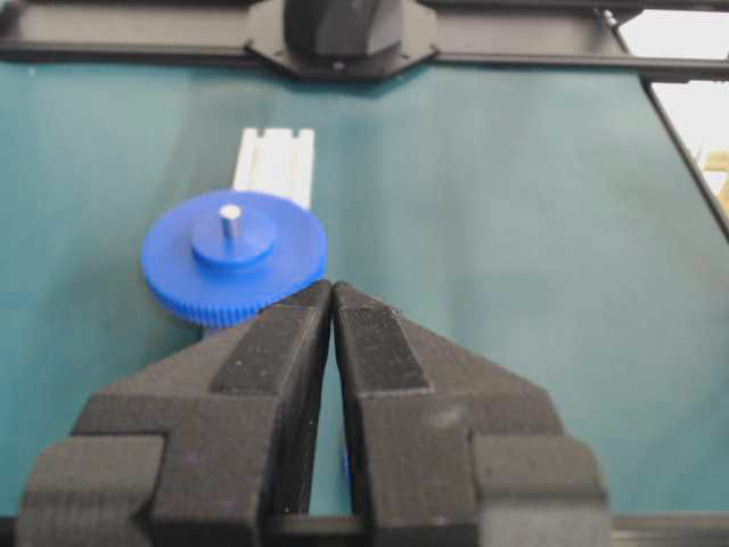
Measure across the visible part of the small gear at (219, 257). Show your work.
True span ≈ 12.2 cm
Edge pixels: (153, 293), (307, 211)
Span in pixels = √((307 − 153)² + (293 − 211)²) = 174 px
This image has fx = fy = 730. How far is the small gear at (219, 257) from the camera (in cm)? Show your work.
Depth = focal length × true span / span in pixels = 730 × 12.2 / 174 = 51.2 cm
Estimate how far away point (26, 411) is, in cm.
43.5
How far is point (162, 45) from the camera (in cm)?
79.9
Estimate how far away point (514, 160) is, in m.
0.684
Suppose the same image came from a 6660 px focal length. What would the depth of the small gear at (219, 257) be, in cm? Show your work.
Depth = focal length × true span / span in pixels = 6660 × 12.2 / 174 = 467.0 cm
